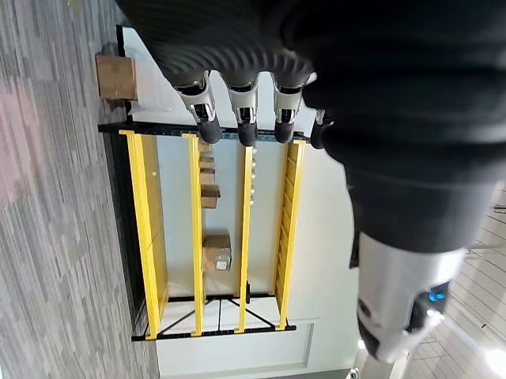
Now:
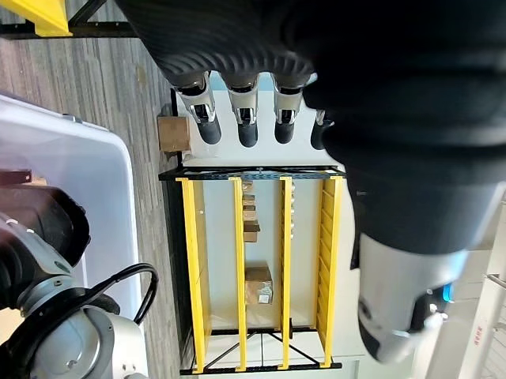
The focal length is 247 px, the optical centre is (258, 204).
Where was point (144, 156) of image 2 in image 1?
[76, 99]
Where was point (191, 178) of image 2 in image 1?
[138, 132]
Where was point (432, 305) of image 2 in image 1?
on the gripper
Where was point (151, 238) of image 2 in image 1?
[89, 196]
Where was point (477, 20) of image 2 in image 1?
on the gripper
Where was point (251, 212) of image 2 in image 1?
[209, 175]
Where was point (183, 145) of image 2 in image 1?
[129, 92]
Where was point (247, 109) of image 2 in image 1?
on the gripper
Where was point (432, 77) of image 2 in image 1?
on the gripper
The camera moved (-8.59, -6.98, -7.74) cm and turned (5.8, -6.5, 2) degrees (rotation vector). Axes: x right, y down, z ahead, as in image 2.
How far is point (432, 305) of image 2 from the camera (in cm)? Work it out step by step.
In image 1: it moves with the camera, so can't triangulate
Estimated depth ~ 8.8 cm
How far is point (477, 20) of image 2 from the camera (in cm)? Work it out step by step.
In image 1: it moves with the camera, so can't triangulate
Estimated depth ~ 5.0 cm
